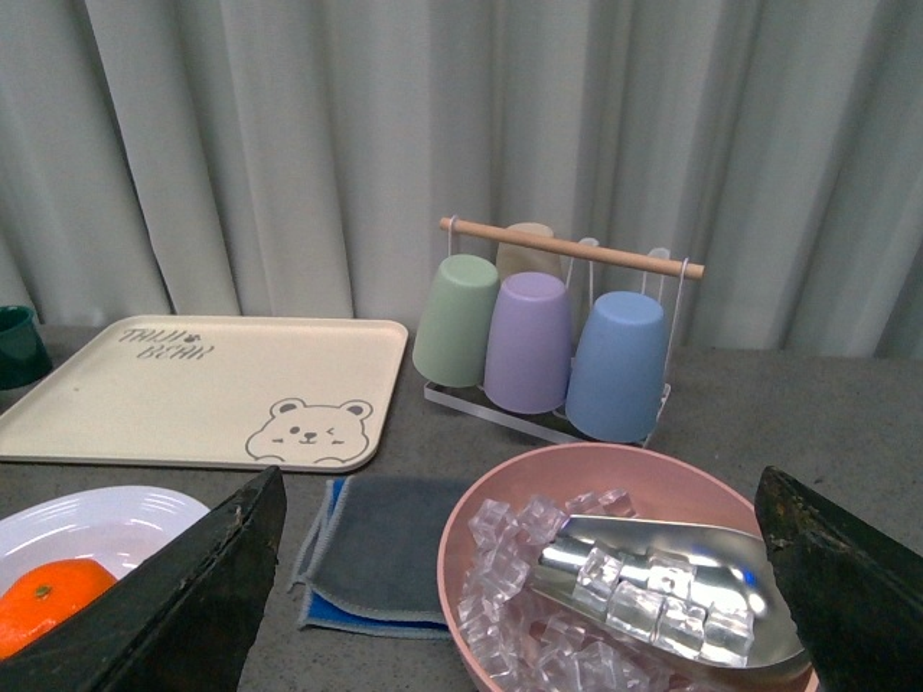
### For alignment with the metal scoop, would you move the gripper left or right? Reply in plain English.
The answer is right.

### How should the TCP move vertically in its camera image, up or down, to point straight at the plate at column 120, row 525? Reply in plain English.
Nudge it down.

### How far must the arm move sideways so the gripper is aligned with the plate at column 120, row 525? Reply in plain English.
Something like 26.7 centimeters to the left.

